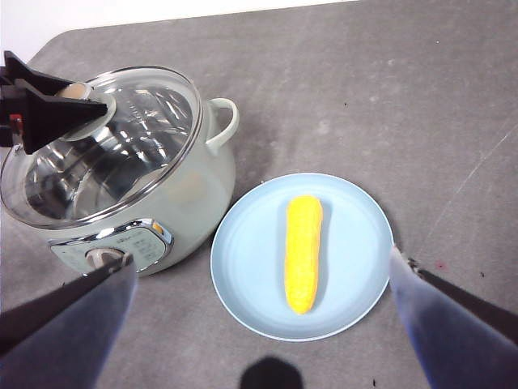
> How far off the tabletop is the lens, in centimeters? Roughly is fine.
37cm.
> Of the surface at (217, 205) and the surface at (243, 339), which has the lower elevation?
The surface at (243, 339).
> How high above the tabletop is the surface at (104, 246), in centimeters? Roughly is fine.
11cm.
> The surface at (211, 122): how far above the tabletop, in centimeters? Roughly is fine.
12cm.
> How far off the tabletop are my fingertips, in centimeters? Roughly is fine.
26cm.
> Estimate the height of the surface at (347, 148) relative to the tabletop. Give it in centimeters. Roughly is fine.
0cm.
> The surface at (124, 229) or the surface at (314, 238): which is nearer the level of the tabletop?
The surface at (314, 238).
